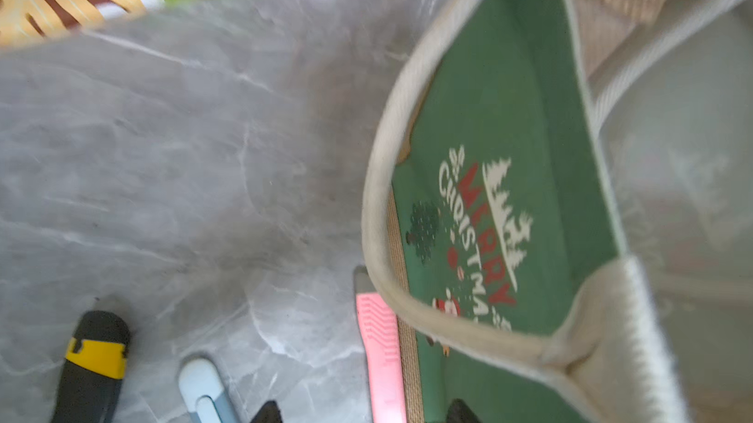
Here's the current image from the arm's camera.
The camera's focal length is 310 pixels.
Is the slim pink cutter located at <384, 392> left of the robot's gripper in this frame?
Nope
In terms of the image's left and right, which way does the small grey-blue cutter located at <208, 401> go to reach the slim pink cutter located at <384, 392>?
Right
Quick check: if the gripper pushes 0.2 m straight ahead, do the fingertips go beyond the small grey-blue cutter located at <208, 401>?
Yep
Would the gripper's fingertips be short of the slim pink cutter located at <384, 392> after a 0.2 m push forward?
Nope
